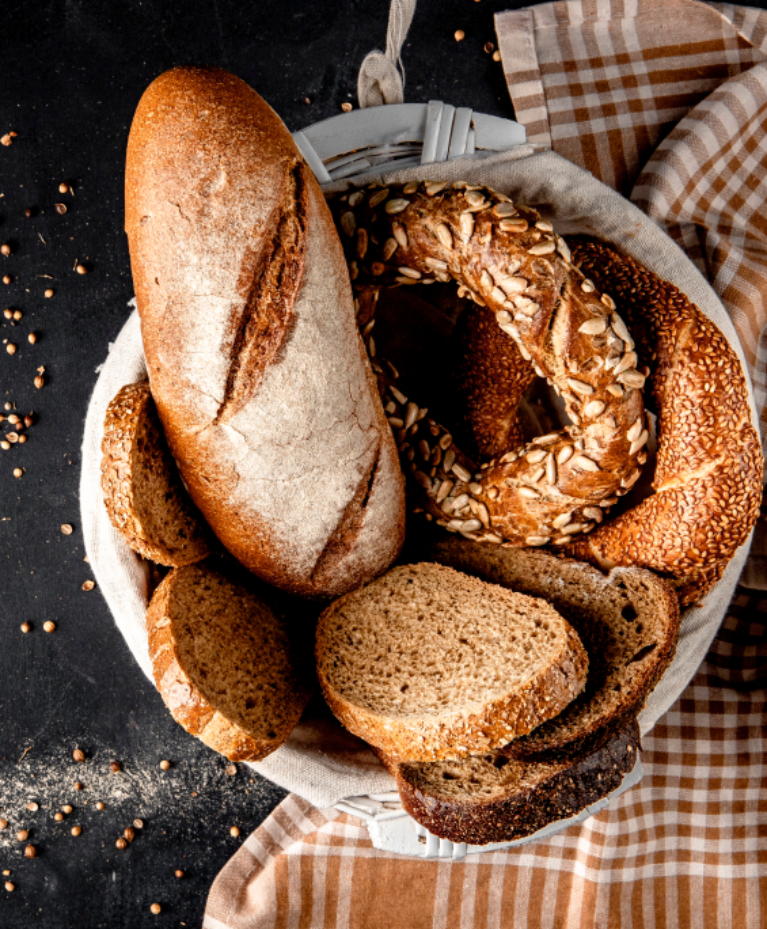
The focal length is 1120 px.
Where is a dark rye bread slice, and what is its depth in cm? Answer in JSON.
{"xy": [444, 662], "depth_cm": 51.4}
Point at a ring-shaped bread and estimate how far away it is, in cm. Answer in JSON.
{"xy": [540, 337], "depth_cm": 49.7}
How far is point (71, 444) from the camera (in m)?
0.631
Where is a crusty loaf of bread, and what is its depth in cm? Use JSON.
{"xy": [255, 340], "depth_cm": 45.6}
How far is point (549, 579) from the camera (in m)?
0.546
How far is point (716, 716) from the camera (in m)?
0.651
